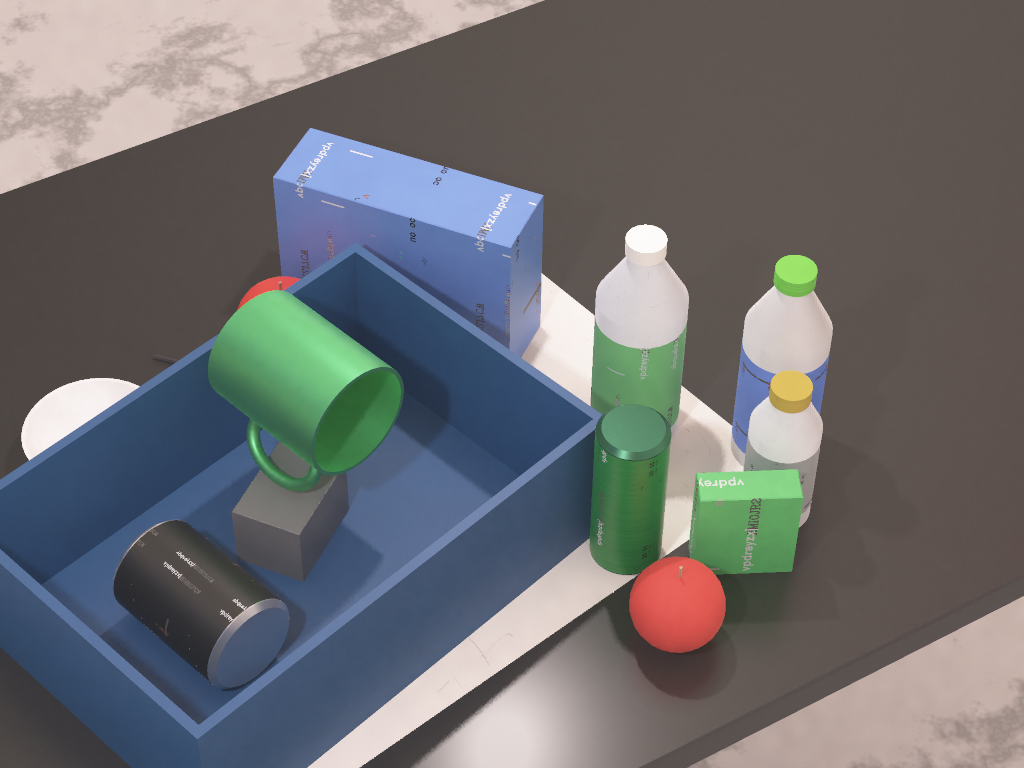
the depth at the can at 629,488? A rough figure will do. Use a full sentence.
The can at 629,488 is at a depth of 1.6 m.
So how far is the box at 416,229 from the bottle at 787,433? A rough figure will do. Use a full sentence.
Going straight from the box at 416,229 to the bottle at 787,433 covers 0.3 m.
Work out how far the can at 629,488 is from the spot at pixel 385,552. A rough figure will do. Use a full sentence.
The distance of the can at 629,488 from the spot at pixel 385,552 is about 0.2 m.
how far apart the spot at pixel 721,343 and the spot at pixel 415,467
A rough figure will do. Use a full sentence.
The spot at pixel 721,343 and the spot at pixel 415,467 are 0.3 m apart.
